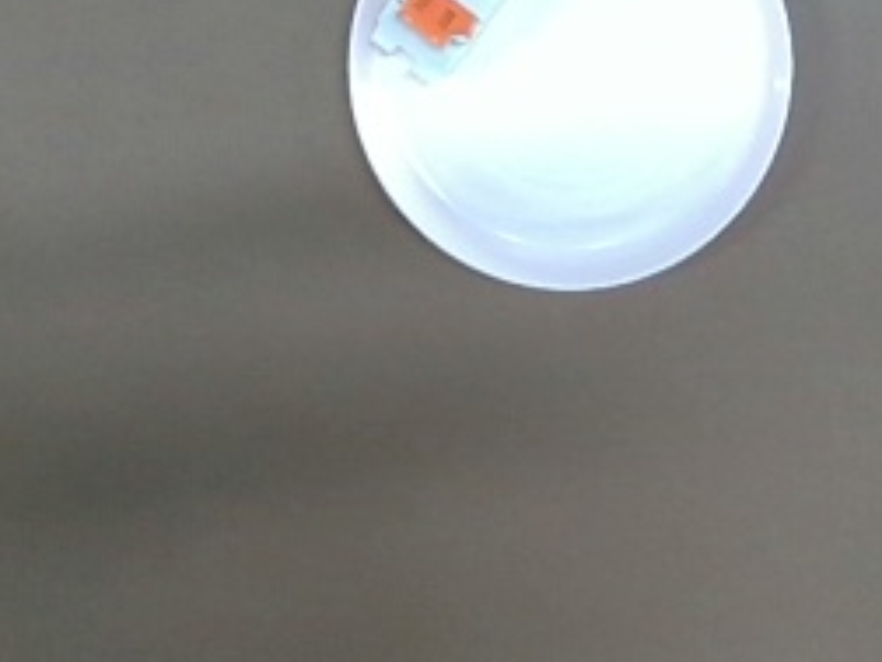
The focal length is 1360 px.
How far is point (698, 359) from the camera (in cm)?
60.1
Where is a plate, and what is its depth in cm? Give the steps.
Position in the image: (607, 120)
Edges: (351, 66), (789, 66)
Span in pixels = 789 - 351 = 438 px
True span ~ 18.4 cm
Distance = focal length * true span / span in pixels = 1360 * 18.4 / 438 = 57.1 cm
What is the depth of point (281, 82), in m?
0.586
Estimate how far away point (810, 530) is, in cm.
61.3
